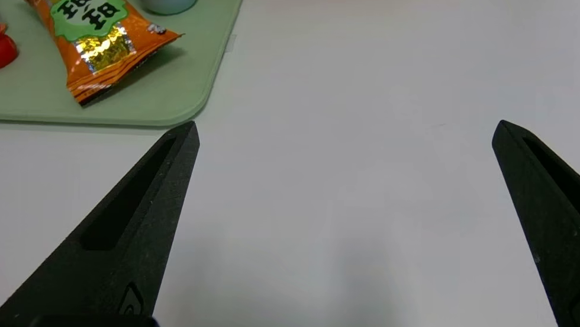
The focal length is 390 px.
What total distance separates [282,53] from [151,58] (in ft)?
0.420

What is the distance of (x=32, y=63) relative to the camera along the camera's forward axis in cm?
38.4

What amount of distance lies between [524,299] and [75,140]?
1.129ft

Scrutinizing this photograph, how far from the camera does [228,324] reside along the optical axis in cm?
22.6

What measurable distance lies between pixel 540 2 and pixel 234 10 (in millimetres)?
346

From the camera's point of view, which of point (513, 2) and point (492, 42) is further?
point (513, 2)

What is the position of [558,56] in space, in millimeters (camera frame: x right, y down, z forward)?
(262, -104, 354)

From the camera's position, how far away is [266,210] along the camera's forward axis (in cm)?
27.0

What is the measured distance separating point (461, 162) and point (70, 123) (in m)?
0.321

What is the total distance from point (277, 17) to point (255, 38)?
0.045 m

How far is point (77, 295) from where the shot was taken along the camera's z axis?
2.61 inches

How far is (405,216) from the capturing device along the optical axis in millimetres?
260

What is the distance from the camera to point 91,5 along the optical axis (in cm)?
35.3

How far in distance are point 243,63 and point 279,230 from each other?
0.599 feet

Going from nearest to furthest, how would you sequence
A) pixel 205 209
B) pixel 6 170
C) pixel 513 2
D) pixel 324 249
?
1. pixel 324 249
2. pixel 205 209
3. pixel 6 170
4. pixel 513 2

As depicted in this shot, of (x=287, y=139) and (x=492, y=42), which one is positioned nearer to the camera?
(x=287, y=139)

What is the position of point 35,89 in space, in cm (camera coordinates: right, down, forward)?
(-23.2, -6.8, 35.9)

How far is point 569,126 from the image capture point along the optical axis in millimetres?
300

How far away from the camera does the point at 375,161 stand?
289mm

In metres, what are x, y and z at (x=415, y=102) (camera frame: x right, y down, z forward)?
(0.109, -0.053, 0.326)

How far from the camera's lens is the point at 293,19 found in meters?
0.413

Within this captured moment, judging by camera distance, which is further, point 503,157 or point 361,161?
point 361,161

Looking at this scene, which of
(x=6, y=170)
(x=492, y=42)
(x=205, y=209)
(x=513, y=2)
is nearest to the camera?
(x=205, y=209)
